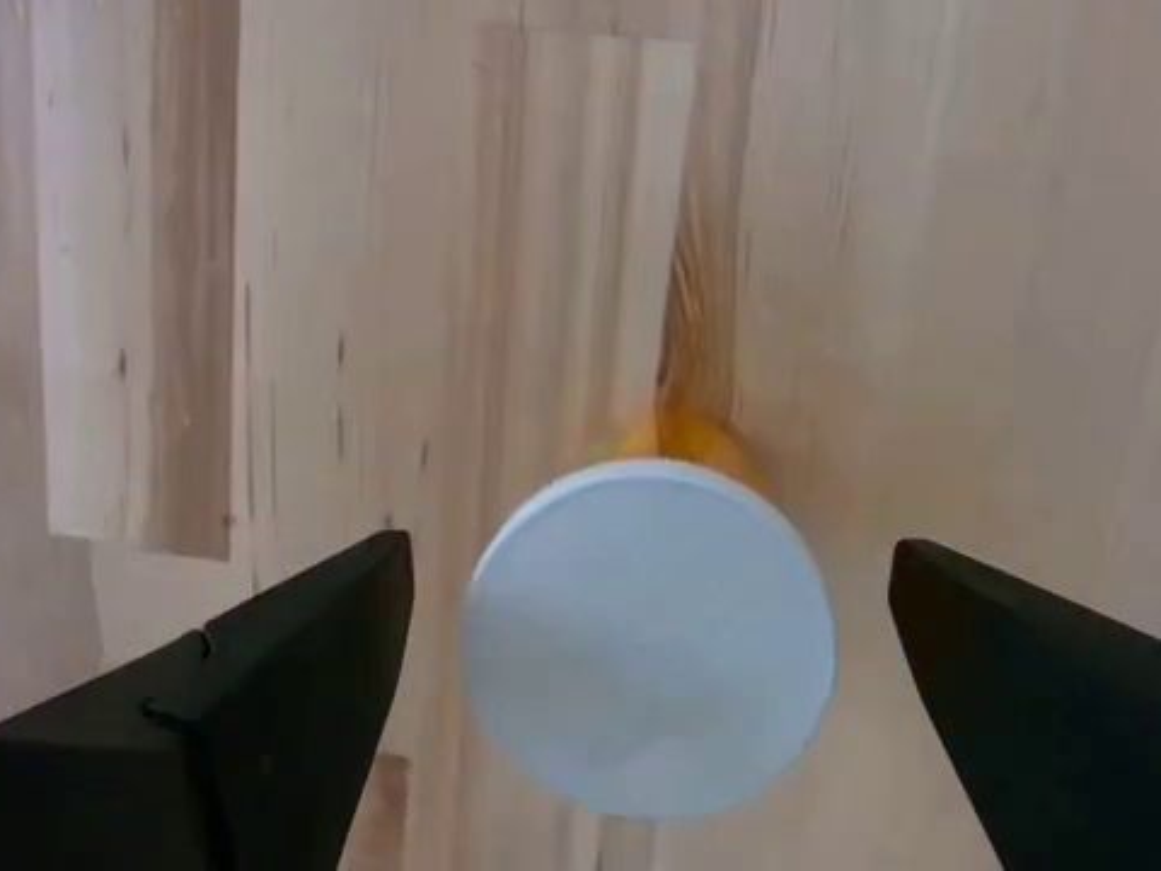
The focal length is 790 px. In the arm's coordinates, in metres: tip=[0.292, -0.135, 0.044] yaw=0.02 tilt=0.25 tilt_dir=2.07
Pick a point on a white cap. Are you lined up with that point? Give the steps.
White cap: pixel (647, 635)
Spot straight below the gripper: (666, 579)
Offset right in the picture: about -0.002 m
Offset up in the picture: about -0.001 m
Picture right, in the arm's axes = (cos(yaw), sin(yaw)) = (cos(0.02), sin(0.02)) = (1.000, 0.020)
Picture up, in the arm's axes = (-sin(yaw), cos(yaw)) = (-0.020, 1.000)
Move = offset right * picture right + offset up * picture up = -0.002 * (1.000, 0.020) + (-0.001) * (-0.020, 1.000) = (-0.002, -0.001) m
Goal = tip + move = (0.292, -0.135) + (-0.002, -0.001) = (0.290, -0.136) m
Length of the move = sqrt((-0.002)^2 + (-0.001)^2) = 0.002 m
Lined up (within 0.02 m)? 0.002 < 0.02, so yes
